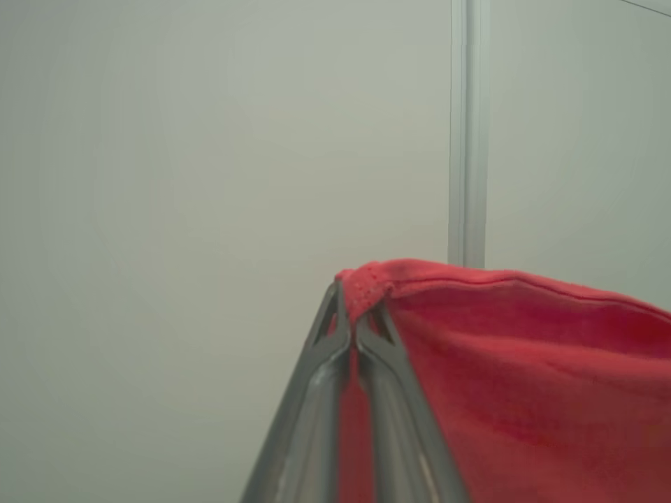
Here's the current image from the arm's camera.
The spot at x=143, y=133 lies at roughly 39.1 centimeters from the camera.
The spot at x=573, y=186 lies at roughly 50.8 centimeters from the camera.
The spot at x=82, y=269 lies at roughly 38.0 centimeters from the camera.
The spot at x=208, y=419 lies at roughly 42.4 centimeters from the camera.
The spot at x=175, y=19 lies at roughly 38.7 centimeters from the camera.
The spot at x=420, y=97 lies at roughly 45.8 centimeters from the camera.
